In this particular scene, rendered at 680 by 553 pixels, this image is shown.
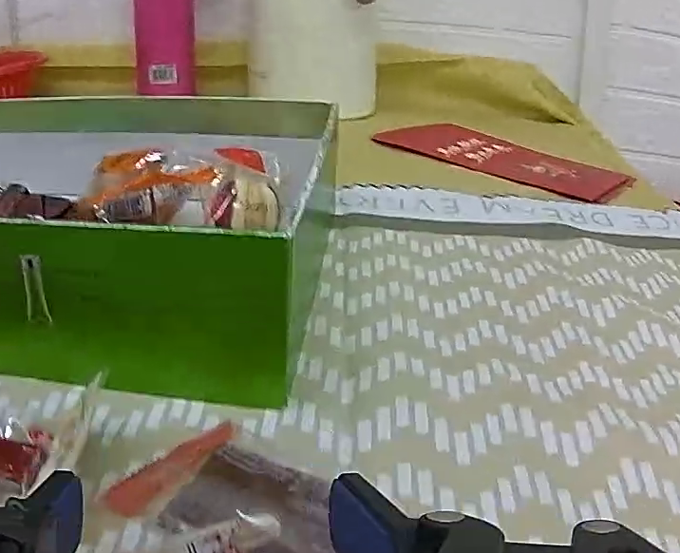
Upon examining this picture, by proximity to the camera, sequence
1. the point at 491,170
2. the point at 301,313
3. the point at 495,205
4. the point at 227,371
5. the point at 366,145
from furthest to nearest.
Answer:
the point at 366,145, the point at 491,170, the point at 495,205, the point at 301,313, the point at 227,371

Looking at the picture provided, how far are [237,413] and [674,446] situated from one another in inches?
6.54

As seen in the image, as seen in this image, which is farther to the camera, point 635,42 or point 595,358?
point 635,42

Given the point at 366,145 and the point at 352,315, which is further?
the point at 366,145

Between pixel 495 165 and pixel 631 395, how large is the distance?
0.312 meters

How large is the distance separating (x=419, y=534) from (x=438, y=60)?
0.719m

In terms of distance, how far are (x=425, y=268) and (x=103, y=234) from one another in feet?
0.629

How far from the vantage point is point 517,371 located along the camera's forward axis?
0.286 meters

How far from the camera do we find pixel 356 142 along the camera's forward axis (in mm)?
610

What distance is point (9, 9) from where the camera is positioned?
28.76 inches

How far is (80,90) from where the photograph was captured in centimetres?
75.4

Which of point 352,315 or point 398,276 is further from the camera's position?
point 398,276

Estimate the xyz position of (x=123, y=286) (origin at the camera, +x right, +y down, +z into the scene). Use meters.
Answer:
(-0.074, 0.003, 0.236)

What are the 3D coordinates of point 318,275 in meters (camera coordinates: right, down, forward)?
(-0.010, -0.001, 0.335)

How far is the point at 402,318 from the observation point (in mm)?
323

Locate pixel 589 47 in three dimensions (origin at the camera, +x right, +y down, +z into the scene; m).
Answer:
(0.298, -0.263, 0.763)

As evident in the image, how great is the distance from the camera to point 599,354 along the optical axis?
303 mm

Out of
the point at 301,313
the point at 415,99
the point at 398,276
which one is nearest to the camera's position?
the point at 301,313

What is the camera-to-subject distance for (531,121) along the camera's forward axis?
2.421 ft

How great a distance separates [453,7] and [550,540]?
2.200 feet

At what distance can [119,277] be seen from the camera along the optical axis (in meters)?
0.234

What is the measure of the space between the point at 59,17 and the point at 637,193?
64.0 centimetres

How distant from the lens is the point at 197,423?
244mm
